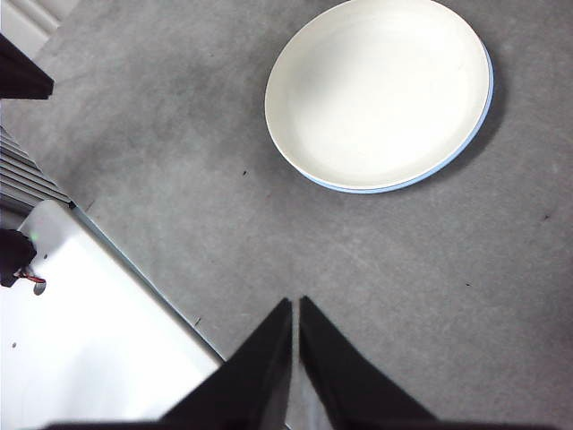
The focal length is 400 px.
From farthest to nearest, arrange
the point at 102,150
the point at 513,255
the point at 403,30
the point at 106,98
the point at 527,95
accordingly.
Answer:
the point at 106,98
the point at 102,150
the point at 403,30
the point at 527,95
the point at 513,255

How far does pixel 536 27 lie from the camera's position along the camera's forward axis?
367 mm

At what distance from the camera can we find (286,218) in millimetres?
395

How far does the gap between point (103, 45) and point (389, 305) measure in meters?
0.556

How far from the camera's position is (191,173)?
457 mm

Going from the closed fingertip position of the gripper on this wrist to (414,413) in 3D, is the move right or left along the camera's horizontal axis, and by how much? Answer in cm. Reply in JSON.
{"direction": "right", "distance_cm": 1.9}

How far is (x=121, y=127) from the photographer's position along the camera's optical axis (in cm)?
52.6

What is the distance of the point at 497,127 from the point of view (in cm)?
34.9

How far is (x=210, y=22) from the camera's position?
530mm

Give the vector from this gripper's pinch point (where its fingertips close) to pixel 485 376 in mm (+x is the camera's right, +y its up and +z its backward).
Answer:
(137, -88, -169)

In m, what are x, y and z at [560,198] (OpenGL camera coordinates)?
(0.205, 0.012, -0.311)

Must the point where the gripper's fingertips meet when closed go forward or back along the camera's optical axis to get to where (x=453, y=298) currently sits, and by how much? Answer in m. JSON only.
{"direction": "forward", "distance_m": 0.192}

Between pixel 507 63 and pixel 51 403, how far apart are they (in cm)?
55.3

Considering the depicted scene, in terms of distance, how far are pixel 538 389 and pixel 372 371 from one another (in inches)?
10.45

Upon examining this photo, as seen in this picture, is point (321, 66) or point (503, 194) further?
point (321, 66)

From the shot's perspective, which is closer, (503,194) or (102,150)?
(503,194)

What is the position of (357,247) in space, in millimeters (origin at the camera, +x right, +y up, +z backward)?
(57, -30, -358)

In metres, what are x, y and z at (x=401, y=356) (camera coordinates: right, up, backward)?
(0.084, -0.112, -0.316)

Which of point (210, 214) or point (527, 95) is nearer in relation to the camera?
point (527, 95)

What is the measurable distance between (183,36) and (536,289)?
19.70 inches

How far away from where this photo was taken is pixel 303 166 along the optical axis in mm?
384

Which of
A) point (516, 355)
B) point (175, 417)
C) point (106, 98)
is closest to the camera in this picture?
point (175, 417)

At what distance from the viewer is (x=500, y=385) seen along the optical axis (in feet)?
0.941

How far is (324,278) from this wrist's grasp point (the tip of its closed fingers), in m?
0.240

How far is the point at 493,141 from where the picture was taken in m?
0.346

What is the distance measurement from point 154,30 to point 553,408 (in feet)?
2.016

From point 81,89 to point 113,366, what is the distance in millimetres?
399
